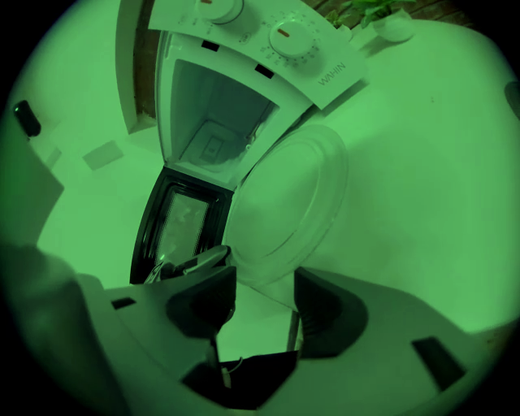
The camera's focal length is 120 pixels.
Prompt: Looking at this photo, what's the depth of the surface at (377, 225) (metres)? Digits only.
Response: 0.067

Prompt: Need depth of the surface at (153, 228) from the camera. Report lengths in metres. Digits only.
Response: 0.262

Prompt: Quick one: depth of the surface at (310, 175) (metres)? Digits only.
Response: 0.136

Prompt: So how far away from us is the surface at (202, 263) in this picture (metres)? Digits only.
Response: 0.165

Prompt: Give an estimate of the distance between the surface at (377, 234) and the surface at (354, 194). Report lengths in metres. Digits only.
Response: 0.039

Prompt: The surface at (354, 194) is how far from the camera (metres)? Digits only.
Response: 0.091

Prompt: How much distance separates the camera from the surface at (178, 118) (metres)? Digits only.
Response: 0.203

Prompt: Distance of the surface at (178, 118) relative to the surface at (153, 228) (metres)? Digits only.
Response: 0.282

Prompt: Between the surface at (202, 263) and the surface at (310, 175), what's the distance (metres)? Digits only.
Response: 0.194

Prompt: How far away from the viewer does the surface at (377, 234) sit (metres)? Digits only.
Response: 0.066

